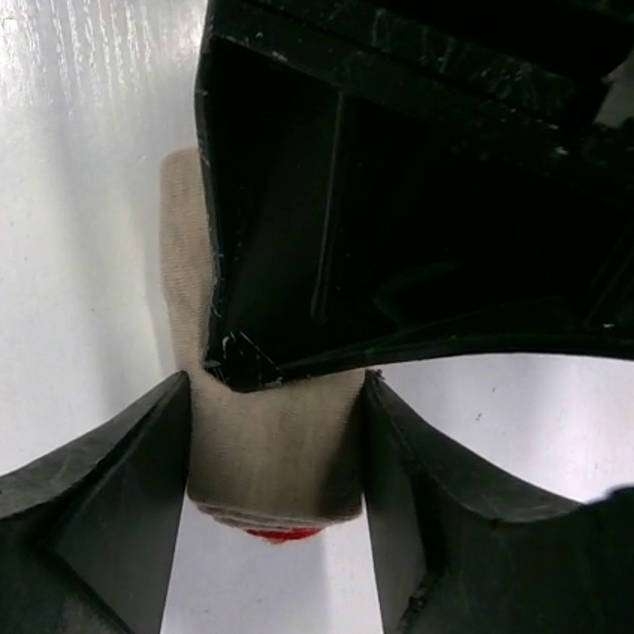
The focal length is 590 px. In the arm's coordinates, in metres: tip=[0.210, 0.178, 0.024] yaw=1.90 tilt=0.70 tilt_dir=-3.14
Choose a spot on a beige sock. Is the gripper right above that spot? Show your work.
Beige sock: pixel (274, 452)
Where the gripper would land: (273, 383)
Error right in the image ≈ -0.005 m
Error up in the image ≈ -0.008 m
Image right, in the arm's axes = (cos(yaw), sin(yaw)) = (cos(1.90), sin(1.90)) = (-0.323, 0.946)
Image up, in the arm's axes = (-sin(yaw), cos(yaw)) = (-0.946, -0.323)
Move = error right · image right + error up · image up = -0.005 · (-0.323, 0.946) + (-0.008) · (-0.946, -0.323) = (0.009, -0.002) m
New position = tip + move = (0.210, 0.178) + (0.009, -0.002) = (0.219, 0.176) m
Distance to move = √(0.009² + (-0.002)²) = 0.009 m
Lined up (within 0.02 m)? 0.009 < 0.02, so yes
